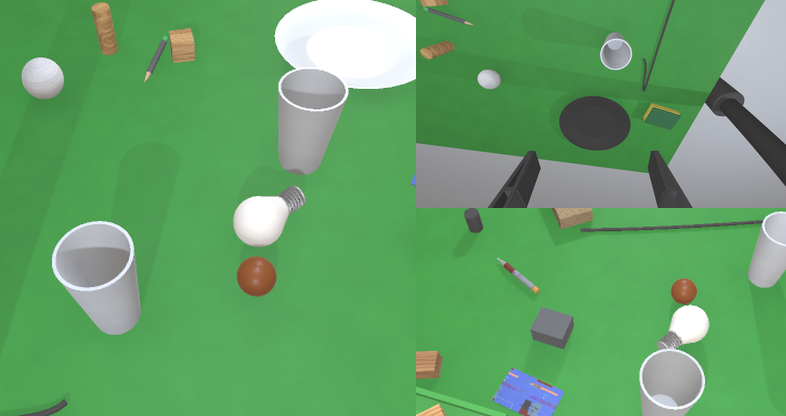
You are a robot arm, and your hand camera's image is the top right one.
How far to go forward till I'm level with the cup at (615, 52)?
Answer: 14.6 inches
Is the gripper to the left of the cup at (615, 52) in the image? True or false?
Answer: true
